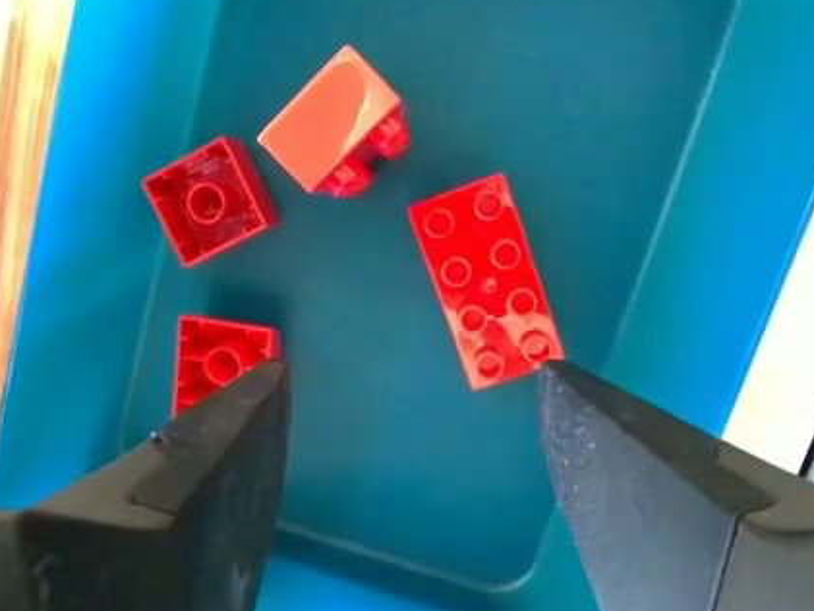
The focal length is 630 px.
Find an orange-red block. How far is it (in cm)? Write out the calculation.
Pixel: (339, 128)
Opposite edges: (294, 178), (387, 85)
Size in the image = √((387 − 294)² + (178 − 85)²) = 132 px
Real size ≈ 3.1 cm
Depth = focal length × real size ÷ size in the image = 630 × 3.1 ÷ 132 = 14.8 cm
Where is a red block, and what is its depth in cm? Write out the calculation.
Pixel: (465, 221)
Opposite edges: (454, 190), (521, 376)
Size in the image = √((521 − 454)² + (376 − 190)²) = 198 px
Real size ≈ 5.9 cm
Depth = focal length × real size ÷ size in the image = 630 × 5.9 ÷ 198 = 18.8 cm
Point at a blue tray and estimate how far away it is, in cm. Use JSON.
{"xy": [627, 66], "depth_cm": 20.6}
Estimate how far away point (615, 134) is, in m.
0.210
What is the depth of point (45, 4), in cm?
22.2
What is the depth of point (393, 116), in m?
0.155
